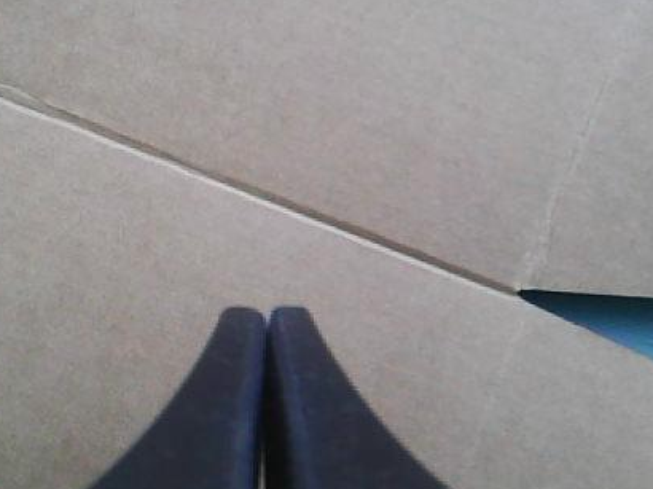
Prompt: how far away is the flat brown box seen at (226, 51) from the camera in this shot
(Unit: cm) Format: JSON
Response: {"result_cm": 23.4}

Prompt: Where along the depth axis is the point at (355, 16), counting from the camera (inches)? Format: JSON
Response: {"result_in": 9.4}

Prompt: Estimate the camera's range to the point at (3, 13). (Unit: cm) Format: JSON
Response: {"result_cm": 23.2}

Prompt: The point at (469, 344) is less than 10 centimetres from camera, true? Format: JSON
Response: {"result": false}

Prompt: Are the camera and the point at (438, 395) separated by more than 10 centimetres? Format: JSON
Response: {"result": true}

